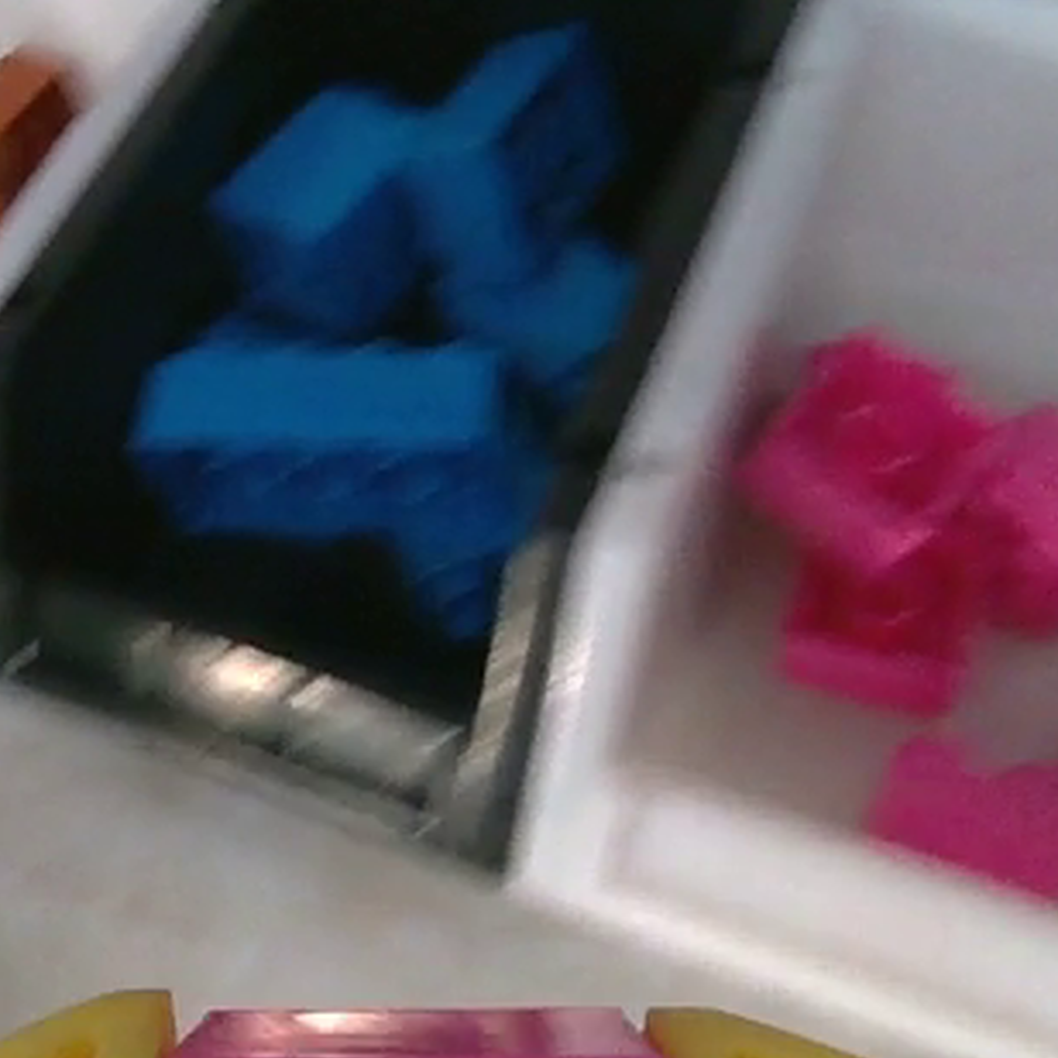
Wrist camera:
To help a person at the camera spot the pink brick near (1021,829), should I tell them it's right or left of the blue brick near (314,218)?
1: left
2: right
2

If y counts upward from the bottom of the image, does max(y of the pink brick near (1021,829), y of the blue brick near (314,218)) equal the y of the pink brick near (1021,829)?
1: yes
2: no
2

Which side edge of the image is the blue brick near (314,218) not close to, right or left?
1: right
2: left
1

